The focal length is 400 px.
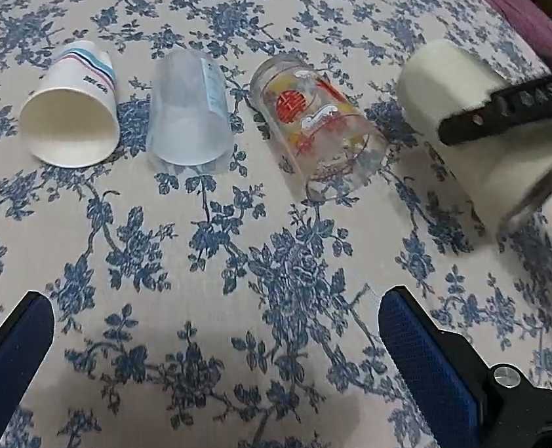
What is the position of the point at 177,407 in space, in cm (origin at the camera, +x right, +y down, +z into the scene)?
(-4.9, 10.0, 19.8)

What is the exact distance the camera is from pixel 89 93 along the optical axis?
22.3cm

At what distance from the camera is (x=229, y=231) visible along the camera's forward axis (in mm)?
261

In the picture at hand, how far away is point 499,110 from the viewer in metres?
0.179

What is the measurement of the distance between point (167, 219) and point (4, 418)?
0.630 feet

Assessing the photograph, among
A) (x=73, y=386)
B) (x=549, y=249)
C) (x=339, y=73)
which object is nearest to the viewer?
(x=73, y=386)

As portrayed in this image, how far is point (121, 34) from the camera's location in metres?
0.355

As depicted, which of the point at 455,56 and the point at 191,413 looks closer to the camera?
the point at 191,413

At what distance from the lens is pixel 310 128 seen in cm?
25.5

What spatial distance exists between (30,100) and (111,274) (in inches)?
4.84

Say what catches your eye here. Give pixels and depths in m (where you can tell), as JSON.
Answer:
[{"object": "blue-flowered cloth", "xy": [217, 245], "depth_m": 0.255}, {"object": "printed glass", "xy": [316, 126]}, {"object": "large cream cup", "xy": [510, 169], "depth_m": 0.205}, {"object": "clear plastic cup", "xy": [188, 118]}, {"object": "paper cup", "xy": [73, 121], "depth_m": 0.236}]

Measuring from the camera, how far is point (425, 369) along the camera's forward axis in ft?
0.309

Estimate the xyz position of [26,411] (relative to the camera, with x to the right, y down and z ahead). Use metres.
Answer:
(-0.130, 0.108, 0.173)

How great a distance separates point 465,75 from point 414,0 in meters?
0.394

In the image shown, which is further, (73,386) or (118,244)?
(118,244)

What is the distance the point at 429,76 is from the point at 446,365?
24.1 centimetres

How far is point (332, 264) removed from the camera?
0.873ft

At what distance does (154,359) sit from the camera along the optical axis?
20.9 cm
